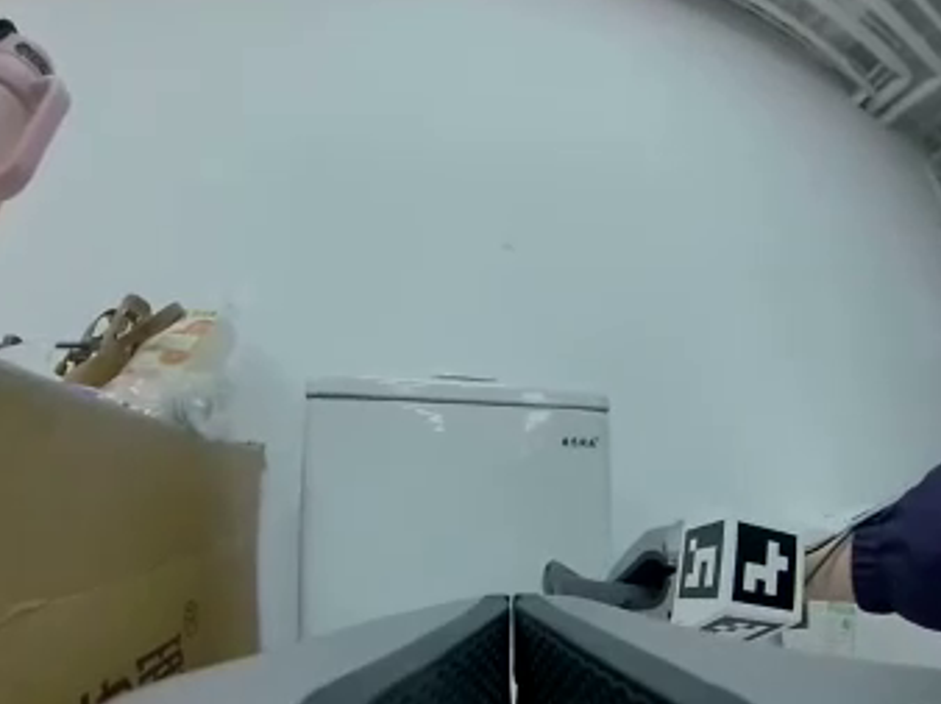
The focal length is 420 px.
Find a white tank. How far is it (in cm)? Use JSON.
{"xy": [449, 502], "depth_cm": 43.2}
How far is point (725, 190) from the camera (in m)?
1.013
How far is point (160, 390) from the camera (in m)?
0.324
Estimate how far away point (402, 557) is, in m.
0.407
